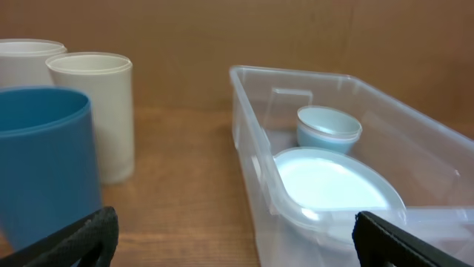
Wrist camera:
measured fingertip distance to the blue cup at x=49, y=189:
18 cm
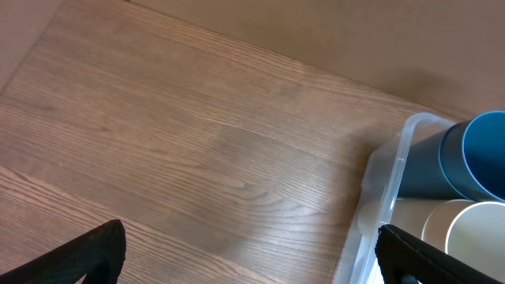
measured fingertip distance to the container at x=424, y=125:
33 cm
